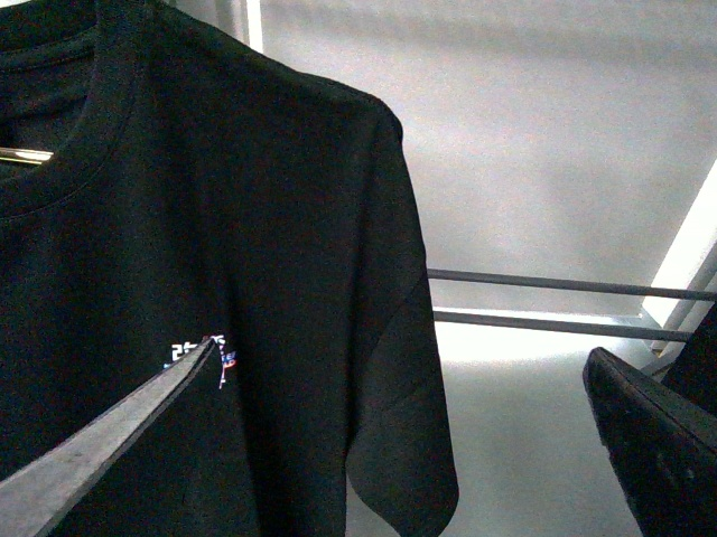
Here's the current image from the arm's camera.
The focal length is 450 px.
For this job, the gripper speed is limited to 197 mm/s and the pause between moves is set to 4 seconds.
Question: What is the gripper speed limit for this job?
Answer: 197 mm/s

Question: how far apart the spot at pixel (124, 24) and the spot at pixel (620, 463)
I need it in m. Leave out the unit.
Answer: 0.249

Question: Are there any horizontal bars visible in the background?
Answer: Yes, horizontal bars are visible in the background.

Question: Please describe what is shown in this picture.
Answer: A black short-sleeved shirt with a small print on its front is seen between two gripper fingers, with dark horizontal bars and a pale grey surface behind it.

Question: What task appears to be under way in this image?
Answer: The gripper appears to be handling or approaching a garment.

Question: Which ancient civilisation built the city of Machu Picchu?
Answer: The Inca civilisation

